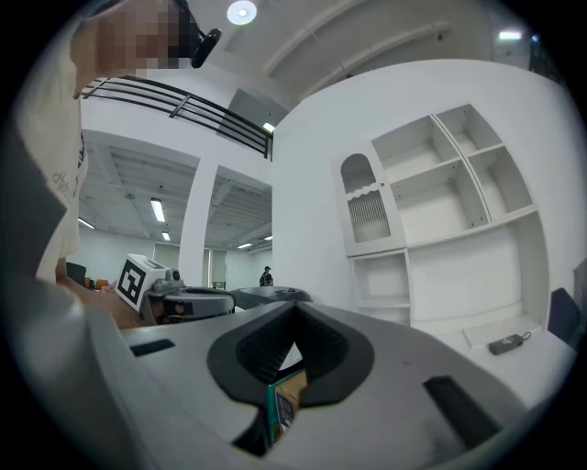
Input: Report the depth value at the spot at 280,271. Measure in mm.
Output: Looks like 1486 mm.
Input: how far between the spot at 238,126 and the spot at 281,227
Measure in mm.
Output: My estimate is 1911 mm.
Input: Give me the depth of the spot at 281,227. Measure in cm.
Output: Depth: 159.5 cm.
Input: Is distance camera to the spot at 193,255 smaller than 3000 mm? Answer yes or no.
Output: Yes.
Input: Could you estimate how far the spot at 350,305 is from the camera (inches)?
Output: About 34.0 in.
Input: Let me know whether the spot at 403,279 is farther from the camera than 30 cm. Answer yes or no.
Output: Yes.
